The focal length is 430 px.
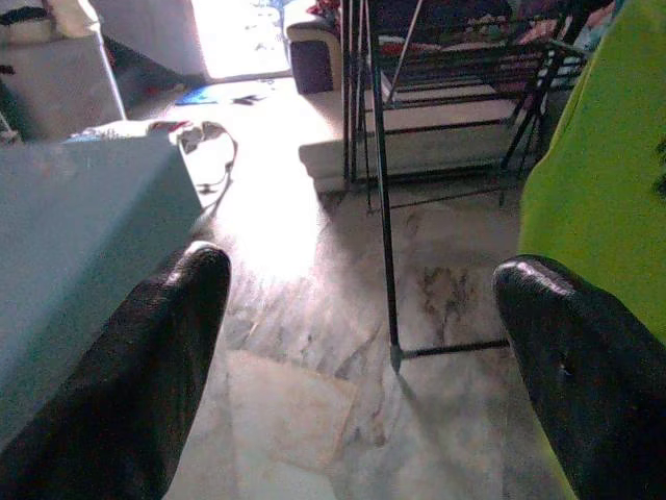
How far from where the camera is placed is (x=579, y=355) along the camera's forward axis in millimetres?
70

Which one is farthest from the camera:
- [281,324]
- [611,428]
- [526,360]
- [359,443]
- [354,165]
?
[354,165]

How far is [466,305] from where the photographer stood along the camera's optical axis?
1031 mm

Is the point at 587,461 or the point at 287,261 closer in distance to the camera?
the point at 587,461

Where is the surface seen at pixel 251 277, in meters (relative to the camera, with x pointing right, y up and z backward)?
(-0.231, -0.079, -1.179)

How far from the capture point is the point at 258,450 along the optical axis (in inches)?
31.08

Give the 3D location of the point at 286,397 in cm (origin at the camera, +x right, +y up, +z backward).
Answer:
(-9.8, -30.6, -87.2)

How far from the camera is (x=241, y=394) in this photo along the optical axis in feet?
2.909

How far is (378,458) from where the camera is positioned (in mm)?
760

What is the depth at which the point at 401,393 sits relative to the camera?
2.813ft

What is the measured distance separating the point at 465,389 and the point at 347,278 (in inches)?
16.67

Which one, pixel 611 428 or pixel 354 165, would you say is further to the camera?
pixel 354 165

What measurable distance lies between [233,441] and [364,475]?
0.846 ft

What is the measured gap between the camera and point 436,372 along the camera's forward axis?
890 mm

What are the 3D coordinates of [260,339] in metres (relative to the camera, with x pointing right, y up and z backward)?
(-0.174, -0.212, -0.999)

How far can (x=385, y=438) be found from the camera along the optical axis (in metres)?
0.789

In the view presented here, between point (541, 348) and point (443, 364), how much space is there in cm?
87.5

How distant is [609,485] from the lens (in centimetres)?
6.5

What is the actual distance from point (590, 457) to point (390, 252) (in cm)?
75.1

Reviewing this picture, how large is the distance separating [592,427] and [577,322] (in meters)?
0.017

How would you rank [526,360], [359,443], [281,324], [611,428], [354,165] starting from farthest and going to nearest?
[354,165] > [281,324] > [359,443] > [526,360] > [611,428]

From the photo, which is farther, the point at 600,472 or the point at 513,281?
the point at 513,281

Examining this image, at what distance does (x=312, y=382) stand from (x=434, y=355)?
0.888 ft
